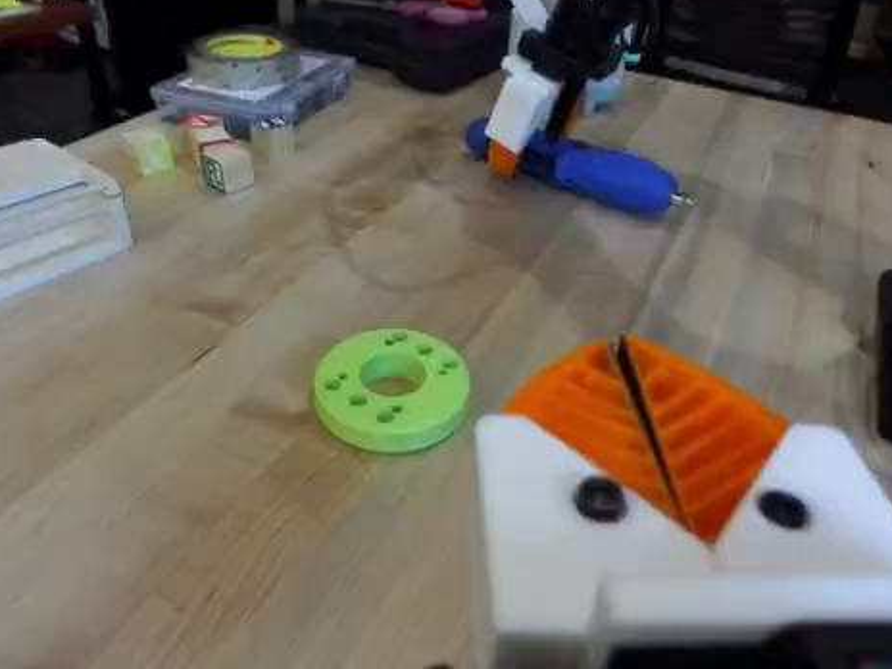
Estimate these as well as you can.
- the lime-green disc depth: 415mm
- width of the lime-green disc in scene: 86mm
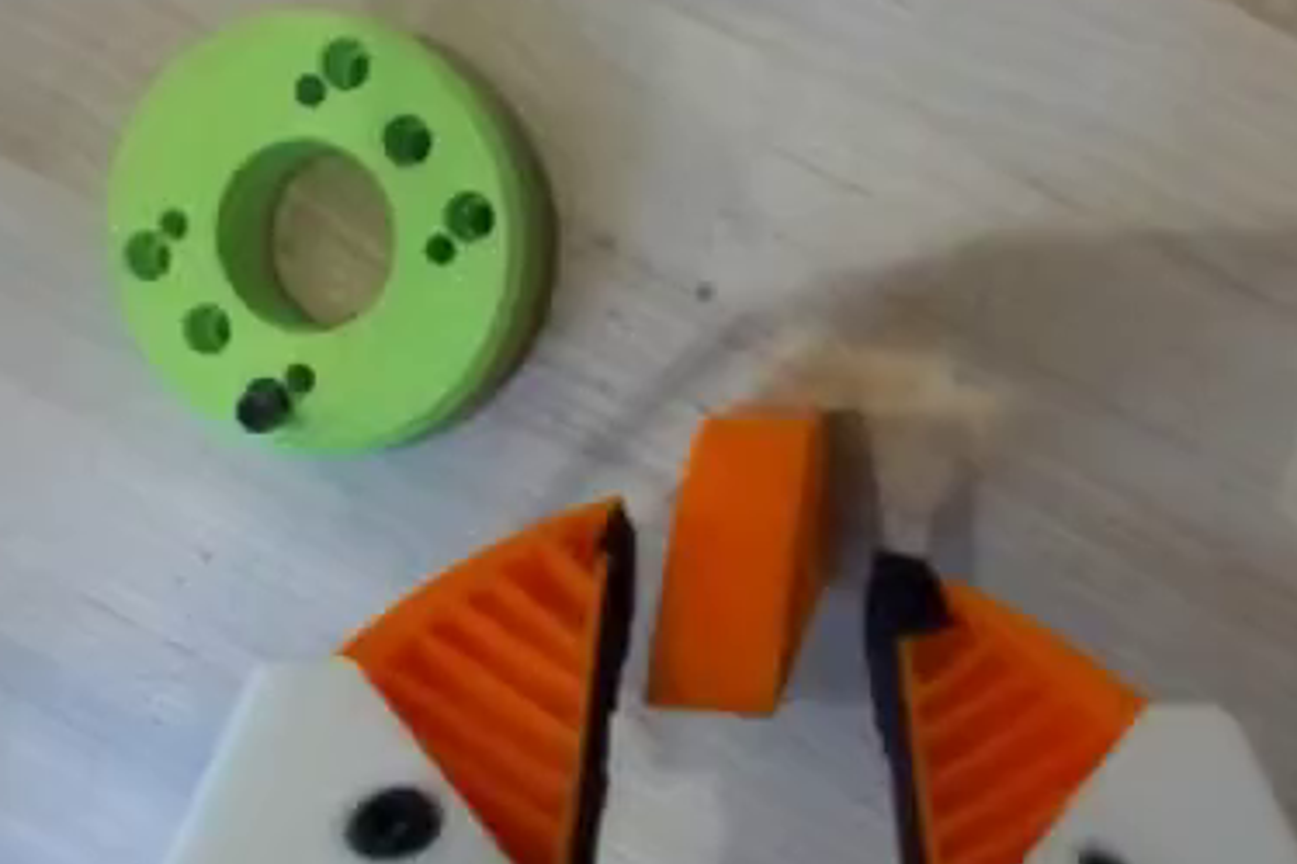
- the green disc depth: 251mm
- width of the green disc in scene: 89mm
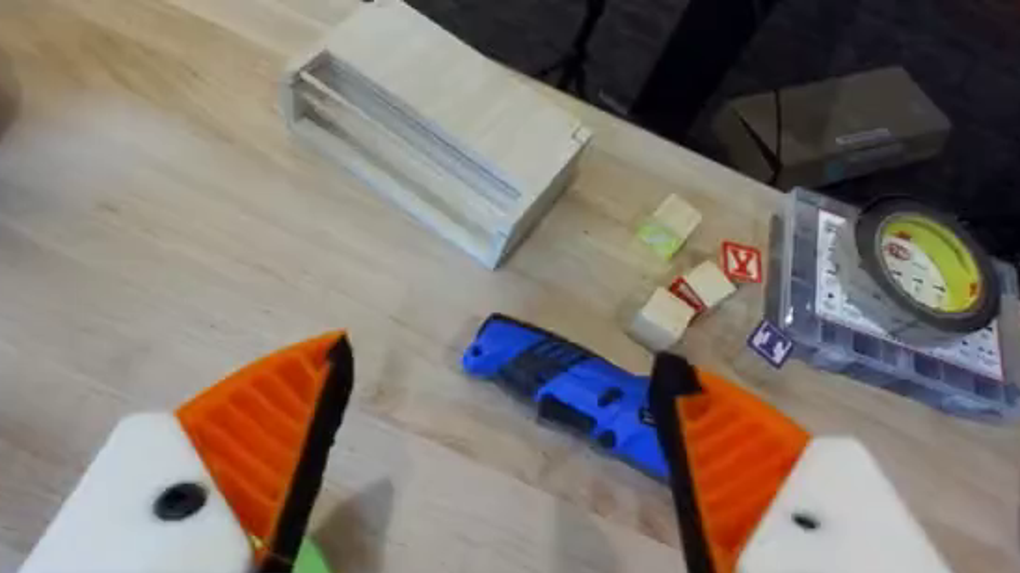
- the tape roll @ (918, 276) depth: 500mm
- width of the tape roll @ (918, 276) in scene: 107mm
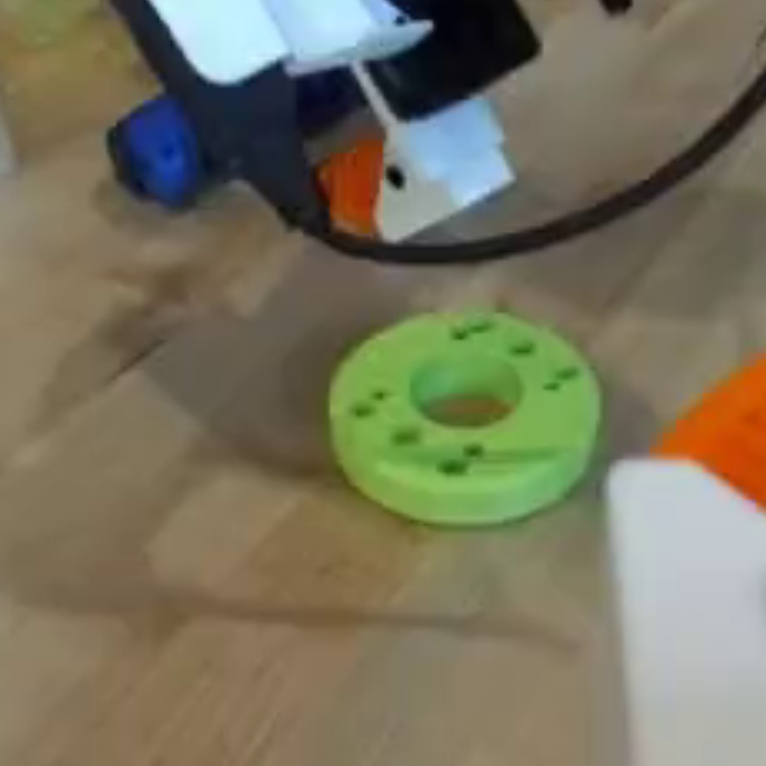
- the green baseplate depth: 415mm
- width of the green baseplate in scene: 85mm
